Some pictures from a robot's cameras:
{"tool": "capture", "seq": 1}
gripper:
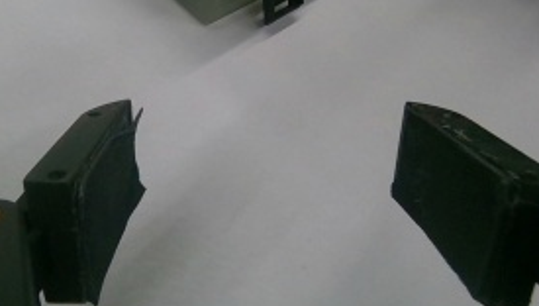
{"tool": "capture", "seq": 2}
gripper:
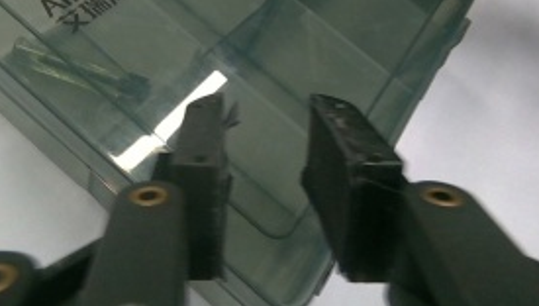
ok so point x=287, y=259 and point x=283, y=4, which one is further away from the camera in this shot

point x=283, y=4

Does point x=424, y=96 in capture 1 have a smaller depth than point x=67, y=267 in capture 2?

No

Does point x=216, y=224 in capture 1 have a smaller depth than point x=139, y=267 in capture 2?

No

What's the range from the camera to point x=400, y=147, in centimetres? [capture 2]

21.1

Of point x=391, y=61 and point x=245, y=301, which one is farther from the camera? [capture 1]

point x=391, y=61

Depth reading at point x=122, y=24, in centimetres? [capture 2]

12.7

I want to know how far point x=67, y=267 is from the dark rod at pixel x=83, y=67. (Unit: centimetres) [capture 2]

6.8

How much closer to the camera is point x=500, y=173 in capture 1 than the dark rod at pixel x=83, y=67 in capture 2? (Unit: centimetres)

4.0

